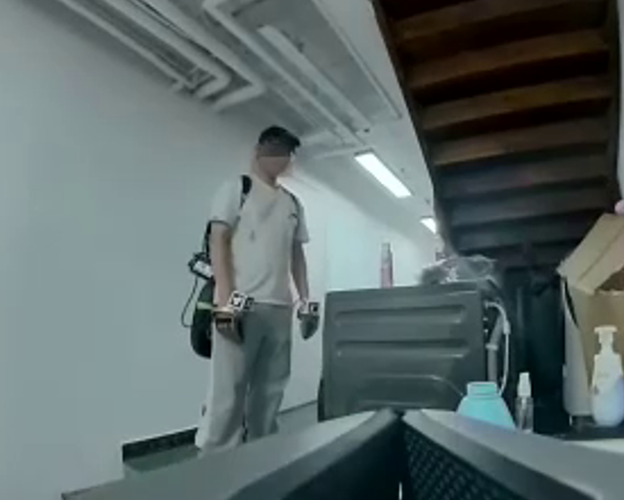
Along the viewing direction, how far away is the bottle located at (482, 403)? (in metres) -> 0.23 m
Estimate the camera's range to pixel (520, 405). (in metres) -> 0.47 m
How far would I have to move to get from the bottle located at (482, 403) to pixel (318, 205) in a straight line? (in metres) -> 3.27 m
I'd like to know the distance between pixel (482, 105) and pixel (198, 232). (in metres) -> 1.94 m
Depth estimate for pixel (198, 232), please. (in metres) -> 2.25 m
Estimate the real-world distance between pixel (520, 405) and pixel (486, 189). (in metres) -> 1.96 m
